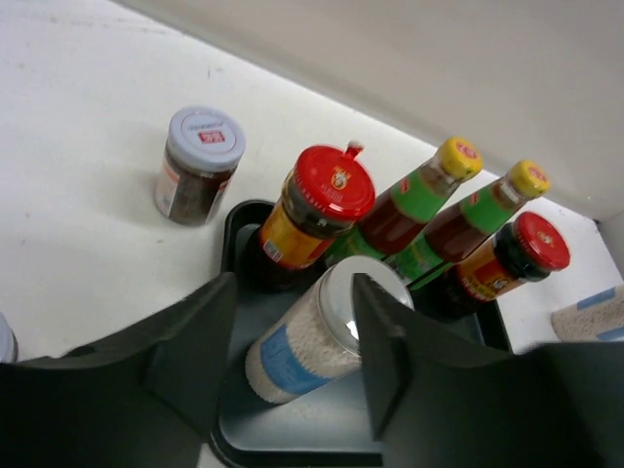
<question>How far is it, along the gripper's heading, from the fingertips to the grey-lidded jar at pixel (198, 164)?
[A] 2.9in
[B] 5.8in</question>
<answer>[B]</answer>
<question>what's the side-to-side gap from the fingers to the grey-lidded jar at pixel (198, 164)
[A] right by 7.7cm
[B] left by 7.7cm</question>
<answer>[B]</answer>
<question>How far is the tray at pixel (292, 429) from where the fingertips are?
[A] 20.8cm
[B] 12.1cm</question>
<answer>[A]</answer>
